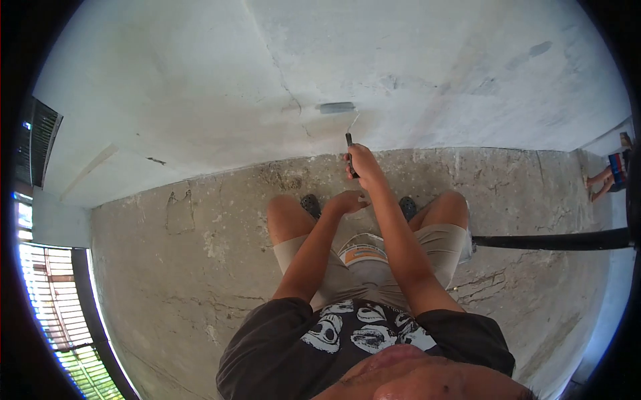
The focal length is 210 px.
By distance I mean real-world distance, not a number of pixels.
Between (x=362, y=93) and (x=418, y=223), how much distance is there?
45.6 centimetres

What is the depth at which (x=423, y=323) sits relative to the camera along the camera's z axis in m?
0.285

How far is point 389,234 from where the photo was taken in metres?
0.440

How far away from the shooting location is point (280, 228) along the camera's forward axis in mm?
525

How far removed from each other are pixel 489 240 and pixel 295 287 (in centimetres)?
117.1

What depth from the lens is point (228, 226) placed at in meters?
1.087

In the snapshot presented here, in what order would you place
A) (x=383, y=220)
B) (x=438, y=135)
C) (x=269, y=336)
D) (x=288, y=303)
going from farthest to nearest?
(x=438, y=135) → (x=383, y=220) → (x=288, y=303) → (x=269, y=336)

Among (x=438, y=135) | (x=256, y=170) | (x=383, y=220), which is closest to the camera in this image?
(x=383, y=220)

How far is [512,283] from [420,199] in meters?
0.974

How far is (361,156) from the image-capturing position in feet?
1.500

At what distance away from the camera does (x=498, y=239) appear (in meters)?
0.945

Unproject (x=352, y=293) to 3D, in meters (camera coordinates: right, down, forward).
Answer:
(0.067, 0.275, 0.541)

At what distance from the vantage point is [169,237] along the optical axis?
1101mm

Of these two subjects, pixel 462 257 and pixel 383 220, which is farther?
pixel 462 257

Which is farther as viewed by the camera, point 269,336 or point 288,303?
point 288,303

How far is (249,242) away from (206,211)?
1.165ft

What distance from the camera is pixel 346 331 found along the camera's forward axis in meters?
0.317

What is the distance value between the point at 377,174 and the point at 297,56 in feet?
1.141

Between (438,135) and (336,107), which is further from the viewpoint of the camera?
(438,135)

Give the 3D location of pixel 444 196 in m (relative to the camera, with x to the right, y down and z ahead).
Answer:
(0.361, -0.006, 0.573)

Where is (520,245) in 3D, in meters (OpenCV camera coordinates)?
(1.333, 0.331, 0.931)

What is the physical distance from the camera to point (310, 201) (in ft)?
3.418

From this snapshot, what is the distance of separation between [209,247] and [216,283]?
223 millimetres
